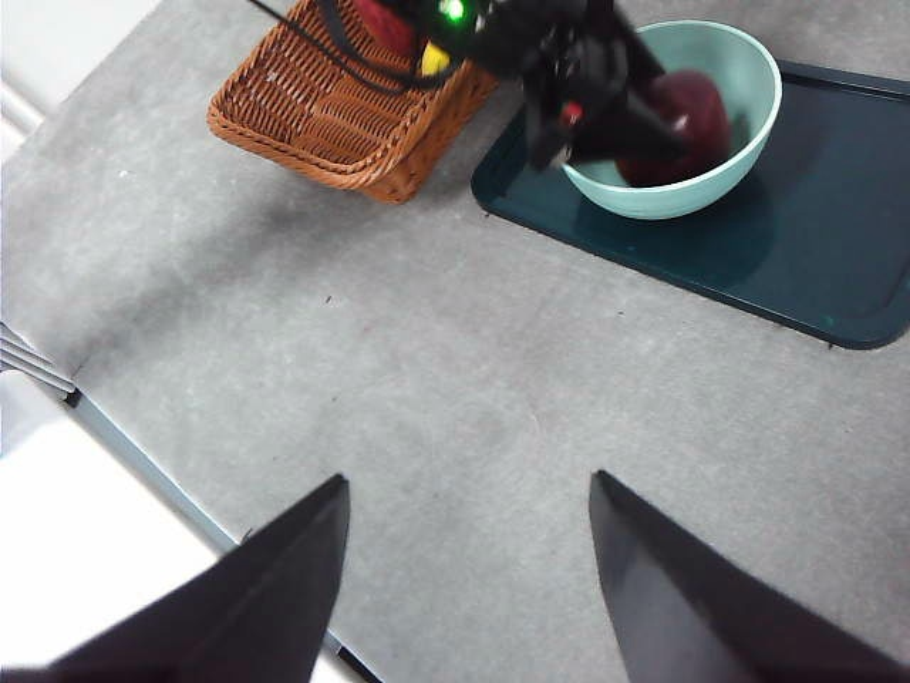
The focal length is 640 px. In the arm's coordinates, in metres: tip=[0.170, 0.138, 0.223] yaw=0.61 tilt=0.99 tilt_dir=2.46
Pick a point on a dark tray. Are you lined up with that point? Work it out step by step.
Dark tray: pixel (804, 248)
Going straight down, the gripper lands at: (636, 638)
Offset right in the image ≈ 0.111 m
Offset up in the image ≈ 0.181 m
Image right, in the arm's axes = (cos(yaw), sin(yaw)) = (cos(0.61), sin(0.61)) = (0.820, 0.573)
Image up, in the arm's axes = (-sin(yaw), cos(yaw)) = (-0.573, 0.820)
Move = offset right × image right + offset up × image up = 0.111 × (0.820, 0.573) + 0.181 × (-0.573, 0.820) = (-0.013, 0.212) m
Goal = tip + move = (0.170, 0.138) + (-0.013, 0.212) = (0.157, 0.350) m
Distance to move = √((-0.013)² + 0.212²) = 0.212 m
Lined up (within 0.02 m)? 0.212 ≥ 0.02, so no
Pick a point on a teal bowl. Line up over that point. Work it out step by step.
Teal bowl: pixel (725, 53)
Going straight down, the gripper lands at: (636, 638)
Offset right in the image ≈ 0.094 m
Offset up in the image ≈ 0.285 m
Image right, in the arm's axes = (cos(yaw), sin(yaw)) = (cos(0.61), sin(0.61)) = (0.820, 0.573)
Image up, in the arm's axes = (-sin(yaw), cos(yaw)) = (-0.573, 0.820)
Move = offset right × image right + offset up × image up = 0.094 × (0.820, 0.573) + 0.285 × (-0.573, 0.820) = (-0.086, 0.288) m
Goal = tip + move = (0.170, 0.138) + (-0.086, 0.288) = (0.084, 0.426) m
Distance to move = √((-0.086)² + 0.288²) = 0.301 m
Lined up already (within 0.02 m)? 0.301 ≥ 0.02, so no
